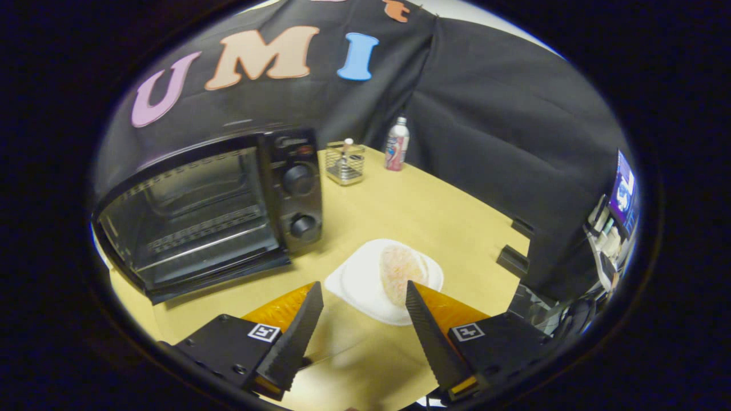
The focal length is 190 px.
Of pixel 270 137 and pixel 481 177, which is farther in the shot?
pixel 481 177

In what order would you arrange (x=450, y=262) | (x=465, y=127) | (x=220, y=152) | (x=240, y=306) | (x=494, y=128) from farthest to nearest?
(x=465, y=127), (x=494, y=128), (x=450, y=262), (x=240, y=306), (x=220, y=152)

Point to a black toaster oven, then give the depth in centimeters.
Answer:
(228, 211), 24.6 centimeters

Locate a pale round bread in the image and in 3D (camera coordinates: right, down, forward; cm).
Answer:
(400, 271), at (4.0, 9.0, 23.8)

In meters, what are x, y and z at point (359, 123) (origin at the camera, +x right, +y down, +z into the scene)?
(-0.044, -0.436, 0.704)

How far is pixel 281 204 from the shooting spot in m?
0.19

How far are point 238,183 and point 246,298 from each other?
25.9 cm

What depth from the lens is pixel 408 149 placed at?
96.9 cm

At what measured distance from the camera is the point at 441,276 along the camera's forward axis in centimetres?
23.7

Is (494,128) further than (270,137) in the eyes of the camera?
Yes

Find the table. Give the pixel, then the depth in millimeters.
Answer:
(434, 217), 374 millimeters

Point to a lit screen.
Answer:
(622, 191)

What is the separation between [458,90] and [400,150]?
0.59 meters

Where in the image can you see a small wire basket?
(345, 162)

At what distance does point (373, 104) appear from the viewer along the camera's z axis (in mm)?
671

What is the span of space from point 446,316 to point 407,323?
12.1 centimetres

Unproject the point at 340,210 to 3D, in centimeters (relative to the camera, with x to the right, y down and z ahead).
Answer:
(-5.9, -0.6, 37.2)

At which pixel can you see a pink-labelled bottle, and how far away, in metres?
[397, 144], 0.498 metres

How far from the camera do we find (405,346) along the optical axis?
152 mm

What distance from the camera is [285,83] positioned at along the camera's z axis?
41.1 cm

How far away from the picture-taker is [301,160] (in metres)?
0.18

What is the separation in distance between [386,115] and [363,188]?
0.57 metres

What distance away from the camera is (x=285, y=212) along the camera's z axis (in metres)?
0.20
